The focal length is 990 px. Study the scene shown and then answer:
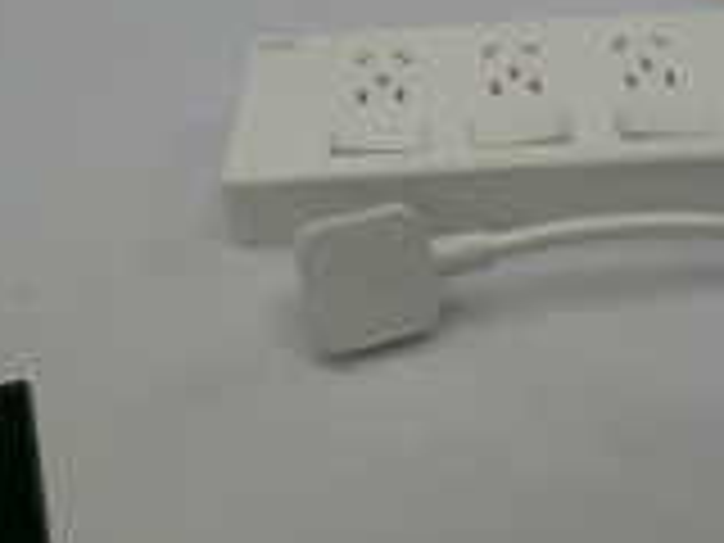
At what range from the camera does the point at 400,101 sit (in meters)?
0.33

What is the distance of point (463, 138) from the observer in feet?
1.01

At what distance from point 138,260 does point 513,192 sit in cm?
12.0

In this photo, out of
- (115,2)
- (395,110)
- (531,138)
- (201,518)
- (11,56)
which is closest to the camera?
(201,518)

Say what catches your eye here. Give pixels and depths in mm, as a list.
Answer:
- power strip (572, 110): 311 mm

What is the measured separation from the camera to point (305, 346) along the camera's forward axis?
281 millimetres

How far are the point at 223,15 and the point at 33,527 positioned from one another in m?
0.37

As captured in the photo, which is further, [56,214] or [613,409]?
[56,214]

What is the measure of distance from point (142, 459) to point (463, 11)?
24.6cm

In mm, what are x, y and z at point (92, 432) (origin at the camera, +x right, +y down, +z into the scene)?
(-72, 43, 266)

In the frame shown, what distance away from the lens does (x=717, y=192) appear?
295 mm

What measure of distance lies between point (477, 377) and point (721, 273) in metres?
0.08

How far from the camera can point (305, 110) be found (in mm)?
328

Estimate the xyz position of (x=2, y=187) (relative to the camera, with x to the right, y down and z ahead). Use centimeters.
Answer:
(-12.6, -2.9, 35.8)

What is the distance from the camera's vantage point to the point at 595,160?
293 mm

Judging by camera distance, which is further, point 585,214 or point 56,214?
point 56,214

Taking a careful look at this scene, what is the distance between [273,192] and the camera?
1.000 feet

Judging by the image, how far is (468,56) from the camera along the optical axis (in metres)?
0.34
